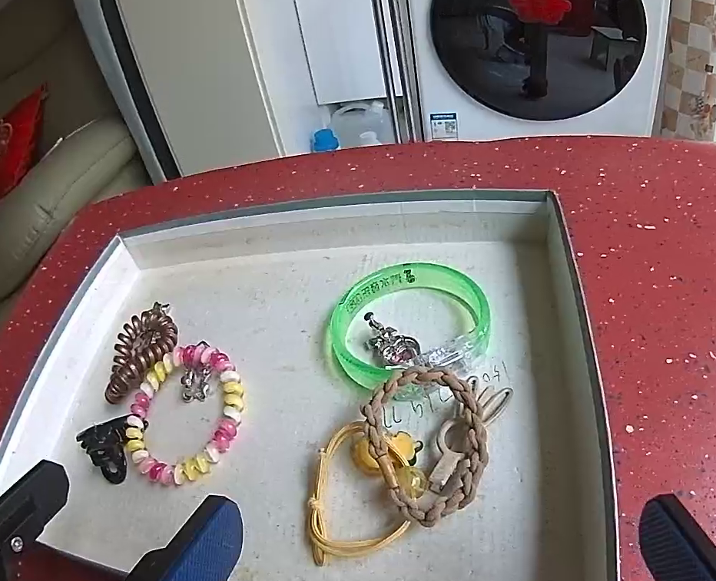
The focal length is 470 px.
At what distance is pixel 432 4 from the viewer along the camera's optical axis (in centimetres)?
92.6

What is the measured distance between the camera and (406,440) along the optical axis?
18.1 centimetres

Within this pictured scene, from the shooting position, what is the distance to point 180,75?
85.4 centimetres

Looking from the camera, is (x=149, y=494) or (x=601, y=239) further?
(x=601, y=239)

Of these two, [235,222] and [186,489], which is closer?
[186,489]

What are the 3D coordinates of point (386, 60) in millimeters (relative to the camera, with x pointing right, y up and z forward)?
(39, 466, 873)

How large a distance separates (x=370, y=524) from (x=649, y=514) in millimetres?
110

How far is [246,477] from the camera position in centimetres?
19.1

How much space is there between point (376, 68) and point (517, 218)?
1.003m

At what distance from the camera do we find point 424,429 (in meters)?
0.188

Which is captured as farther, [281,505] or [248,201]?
[248,201]

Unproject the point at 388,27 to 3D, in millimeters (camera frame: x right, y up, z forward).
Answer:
(37, 518, 822)

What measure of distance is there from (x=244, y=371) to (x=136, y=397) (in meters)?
0.059

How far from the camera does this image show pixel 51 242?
0.772m

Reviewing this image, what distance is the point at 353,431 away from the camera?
185mm

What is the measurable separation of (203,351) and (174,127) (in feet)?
2.885

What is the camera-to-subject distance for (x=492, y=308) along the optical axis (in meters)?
0.229

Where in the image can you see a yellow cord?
(337, 518)

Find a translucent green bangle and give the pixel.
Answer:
(410, 322)
